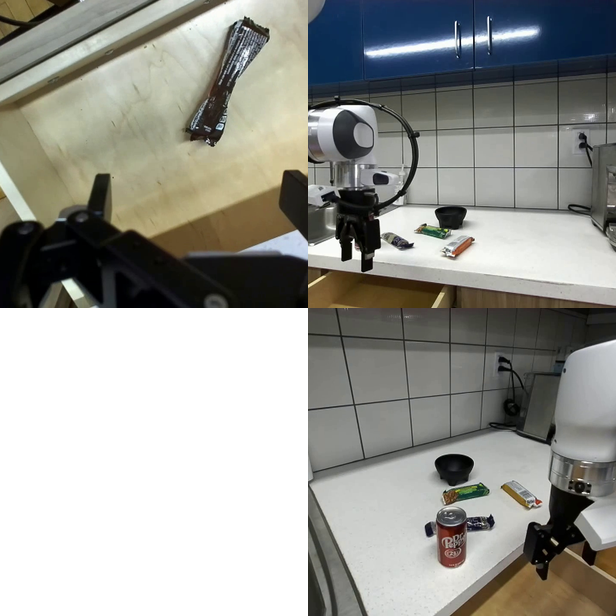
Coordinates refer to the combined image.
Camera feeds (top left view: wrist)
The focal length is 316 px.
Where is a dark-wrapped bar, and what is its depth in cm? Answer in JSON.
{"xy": [225, 85], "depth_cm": 30.5}
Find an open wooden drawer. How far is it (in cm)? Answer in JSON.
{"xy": [125, 139], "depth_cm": 35.6}
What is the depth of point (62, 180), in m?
0.374
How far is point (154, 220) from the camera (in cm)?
38.3
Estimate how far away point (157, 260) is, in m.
0.082
